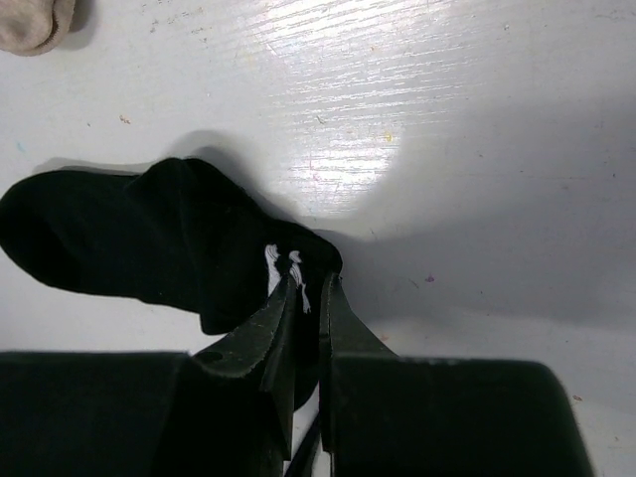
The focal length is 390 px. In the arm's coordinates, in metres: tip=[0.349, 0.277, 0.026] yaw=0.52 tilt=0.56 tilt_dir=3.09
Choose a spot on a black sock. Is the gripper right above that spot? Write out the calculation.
Black sock: pixel (173, 236)
Spot straight below the gripper: (330, 263)
Offset right in the image ≈ -0.074 m
Offset up in the image ≈ -0.002 m
Image right, in the arm's axes = (cos(yaw), sin(yaw)) = (cos(0.52), sin(0.52)) = (0.868, 0.497)
Image up, in the arm's axes = (-sin(yaw), cos(yaw)) = (-0.497, 0.868)
Move = offset right × image right + offset up × image up = -0.074 × (0.868, 0.497) + (-0.002) × (-0.497, 0.868) = (-0.063, -0.039) m
Goal = tip + move = (0.349, 0.277) + (-0.063, -0.039) = (0.286, 0.238) m
Distance to move = √((-0.063)² + (-0.039)²) = 0.074 m
Lined up (within 0.02 m)? 0.074 ≥ 0.02, so no
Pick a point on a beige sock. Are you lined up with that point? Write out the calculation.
Beige sock: pixel (34, 25)
Spot straight below the gripper: (330, 263)
Offset right in the image ≈ -0.116 m
Offset up in the image ≈ 0.084 m
Image right, in the arm's axes = (cos(yaw), sin(yaw)) = (cos(0.52), sin(0.52)) = (0.868, 0.497)
Image up, in the arm's axes = (-sin(yaw), cos(yaw)) = (-0.497, 0.868)
Move = offset right × image right + offset up × image up = -0.116 × (0.868, 0.497) + 0.084 × (-0.497, 0.868) = (-0.142, 0.015) m
Goal = tip + move = (0.349, 0.277) + (-0.142, 0.015) = (0.207, 0.292) m
Distance to move = √((-0.142)² + 0.015²) = 0.143 m
Lined up (within 0.02 m)? 0.143 ≥ 0.02, so no
